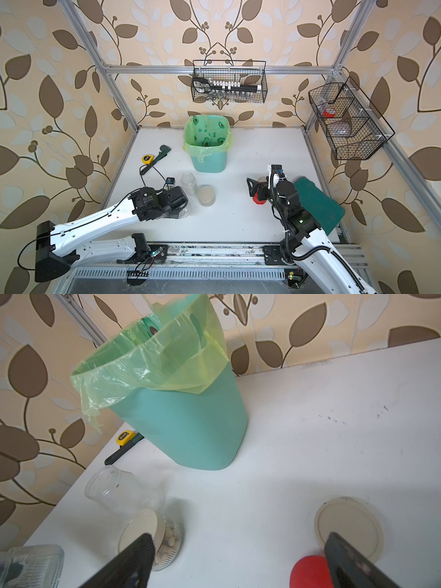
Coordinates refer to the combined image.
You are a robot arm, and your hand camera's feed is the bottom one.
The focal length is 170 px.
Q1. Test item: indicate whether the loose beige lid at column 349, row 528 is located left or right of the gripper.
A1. right

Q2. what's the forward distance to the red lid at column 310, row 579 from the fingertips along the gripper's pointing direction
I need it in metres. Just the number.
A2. 0.055

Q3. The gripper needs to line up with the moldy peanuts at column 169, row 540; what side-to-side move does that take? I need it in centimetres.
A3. left by 11.9

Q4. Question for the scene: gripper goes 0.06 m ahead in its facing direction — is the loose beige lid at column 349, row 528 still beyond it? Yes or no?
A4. yes

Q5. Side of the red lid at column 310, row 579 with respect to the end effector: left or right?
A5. right

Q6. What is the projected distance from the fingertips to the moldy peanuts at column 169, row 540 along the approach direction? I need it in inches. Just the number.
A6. 5.3

